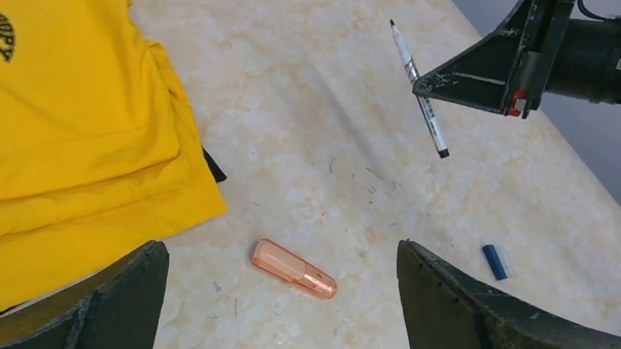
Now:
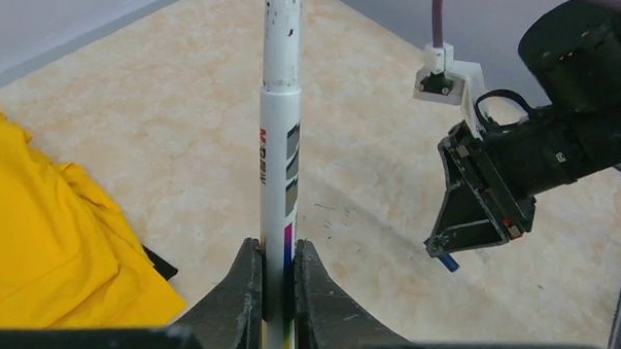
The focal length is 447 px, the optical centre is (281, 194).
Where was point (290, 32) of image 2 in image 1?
moved
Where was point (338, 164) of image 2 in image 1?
[398, 139]
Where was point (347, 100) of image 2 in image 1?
hidden
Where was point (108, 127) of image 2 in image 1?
[197, 25]
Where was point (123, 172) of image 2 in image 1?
[199, 71]
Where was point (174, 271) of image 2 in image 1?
[223, 177]
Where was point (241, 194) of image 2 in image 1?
[302, 132]
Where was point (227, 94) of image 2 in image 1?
[314, 37]
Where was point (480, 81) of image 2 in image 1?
moved
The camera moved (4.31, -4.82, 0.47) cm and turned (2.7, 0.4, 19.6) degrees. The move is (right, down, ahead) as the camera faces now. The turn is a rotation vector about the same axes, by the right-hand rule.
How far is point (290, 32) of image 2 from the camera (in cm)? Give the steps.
Same point in image 1: it moved, so can't triangulate
Depth by eye ~ 9.7 cm
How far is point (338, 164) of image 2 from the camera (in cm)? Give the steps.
Same point in image 1: (398, 139)
Lens distortion: small
With the camera's turn undone = (398, 139) rotated by (-2.7, -0.4, -19.6) degrees = (373, 125)
Parallax in y = 125 - 164 = -39 px
Pixels from centre = 125 - 194 = -69 px
Depth = (focal length * move down - pixels from centre * move ahead) / parallax = (447 * (-4.82) - (-69) * 0.47) / (-39) = (-2154.54 - (-32.43)) / (-39) = -2122.11 / (-39) = 54.4 cm
